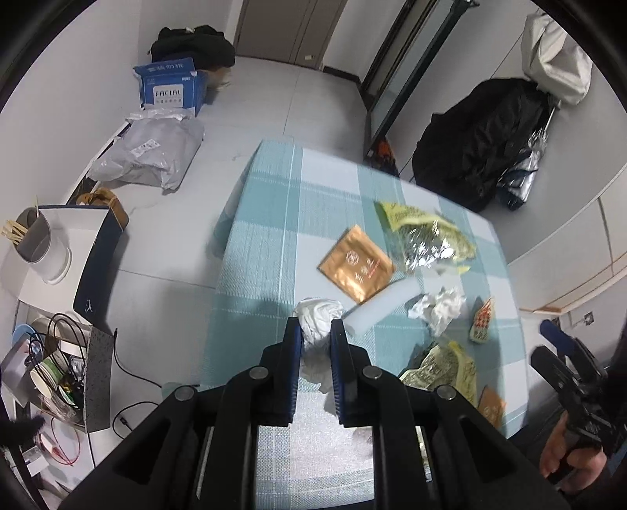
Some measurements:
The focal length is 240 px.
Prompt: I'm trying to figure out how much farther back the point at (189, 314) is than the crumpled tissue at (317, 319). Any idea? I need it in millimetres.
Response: ~428mm.

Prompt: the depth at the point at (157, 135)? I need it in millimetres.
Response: ~607mm.

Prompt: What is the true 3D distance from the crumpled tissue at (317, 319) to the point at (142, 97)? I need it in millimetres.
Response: ~1235mm.

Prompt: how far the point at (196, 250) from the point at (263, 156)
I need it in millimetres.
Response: ~459mm.

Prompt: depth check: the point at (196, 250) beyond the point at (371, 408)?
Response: Yes.

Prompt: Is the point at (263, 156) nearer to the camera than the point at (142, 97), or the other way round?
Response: The point at (263, 156).

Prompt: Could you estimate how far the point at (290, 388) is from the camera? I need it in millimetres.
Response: ~70mm.

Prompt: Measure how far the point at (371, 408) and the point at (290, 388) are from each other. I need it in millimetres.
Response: ~27mm.

